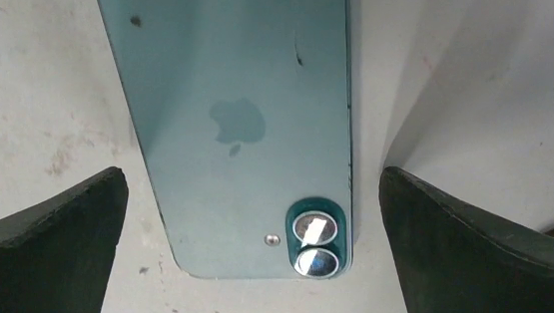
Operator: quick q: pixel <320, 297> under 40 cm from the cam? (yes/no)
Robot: yes
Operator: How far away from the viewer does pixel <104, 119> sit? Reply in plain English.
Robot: Along the camera's viewing axis, pixel <104, 119> is 14.8 cm out.
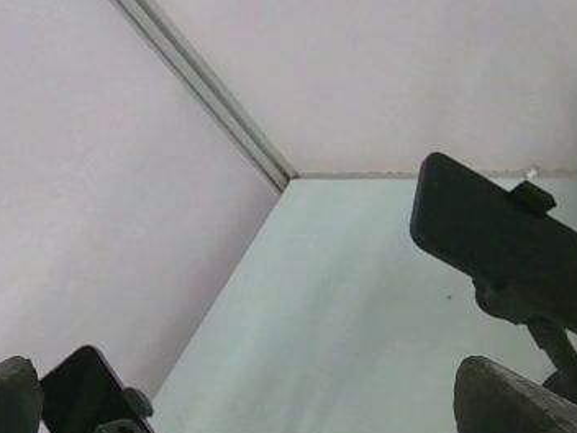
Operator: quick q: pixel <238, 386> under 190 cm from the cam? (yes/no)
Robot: yes
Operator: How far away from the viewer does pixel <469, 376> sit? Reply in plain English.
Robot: Along the camera's viewing axis, pixel <469, 376> is 13.8 cm out.
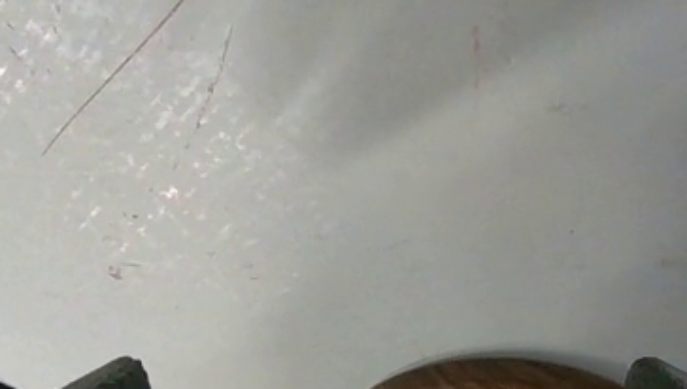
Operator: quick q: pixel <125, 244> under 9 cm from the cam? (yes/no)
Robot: no
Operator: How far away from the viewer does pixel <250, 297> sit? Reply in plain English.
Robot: Along the camera's viewing axis, pixel <250, 297> is 19.2 cm out.
